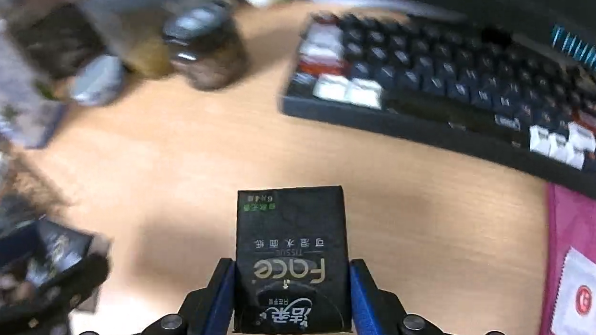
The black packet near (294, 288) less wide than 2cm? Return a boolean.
False

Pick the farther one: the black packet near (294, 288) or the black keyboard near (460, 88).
The black keyboard.

